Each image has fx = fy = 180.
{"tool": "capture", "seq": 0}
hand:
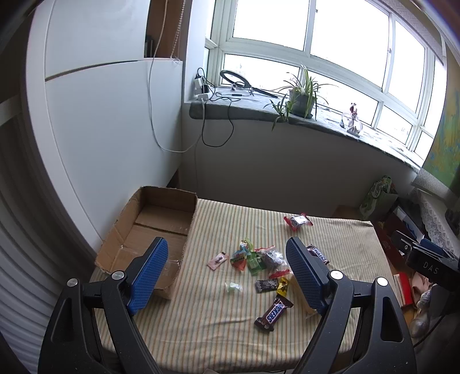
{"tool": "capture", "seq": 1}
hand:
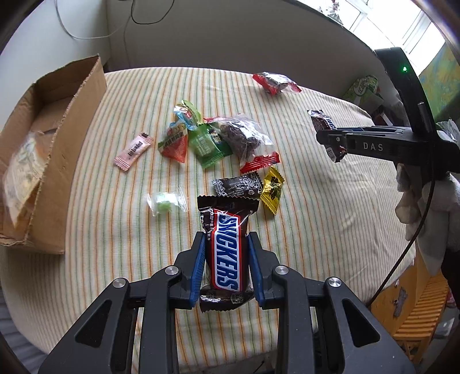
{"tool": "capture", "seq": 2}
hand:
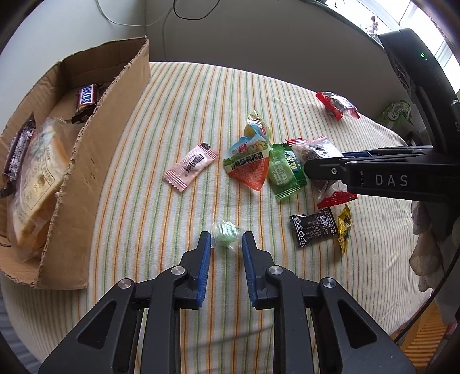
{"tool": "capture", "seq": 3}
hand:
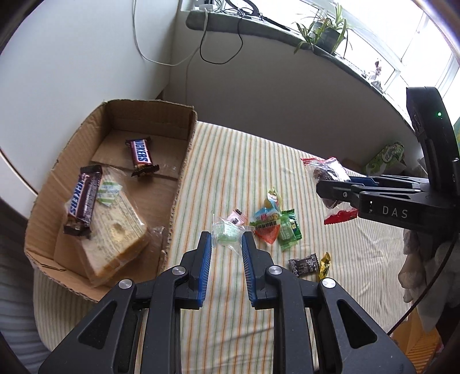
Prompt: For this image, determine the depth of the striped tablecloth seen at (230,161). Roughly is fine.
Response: About 280 millimeters from the camera.

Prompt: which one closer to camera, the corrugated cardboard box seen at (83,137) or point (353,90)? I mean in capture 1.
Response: The corrugated cardboard box seen at (83,137) is closer.

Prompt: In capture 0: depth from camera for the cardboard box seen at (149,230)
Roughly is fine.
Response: The cardboard box seen at (149,230) sits about 406 millimeters away.

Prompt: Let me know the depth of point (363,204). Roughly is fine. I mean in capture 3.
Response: 88 millimeters or so.

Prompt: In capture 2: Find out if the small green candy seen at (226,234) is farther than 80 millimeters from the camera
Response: yes

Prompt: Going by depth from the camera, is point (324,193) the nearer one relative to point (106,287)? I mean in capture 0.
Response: no

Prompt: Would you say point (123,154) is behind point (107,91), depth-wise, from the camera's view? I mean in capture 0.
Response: yes

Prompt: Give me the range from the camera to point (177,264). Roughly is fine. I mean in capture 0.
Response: Close to 349 millimeters.

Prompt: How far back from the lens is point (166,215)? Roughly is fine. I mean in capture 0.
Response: Its depth is about 452 millimeters.

